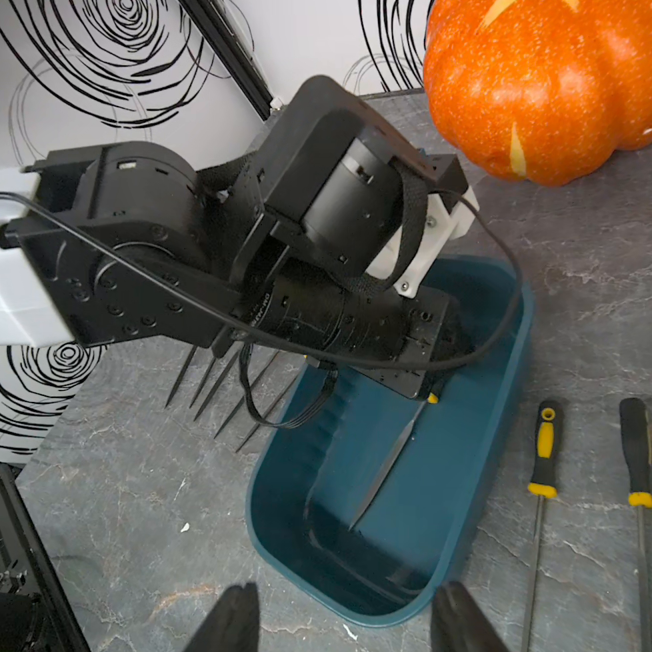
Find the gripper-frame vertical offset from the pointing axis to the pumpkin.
0.126 m up
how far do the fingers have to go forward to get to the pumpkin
0.300 m
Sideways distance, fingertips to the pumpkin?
0.157 m to the right
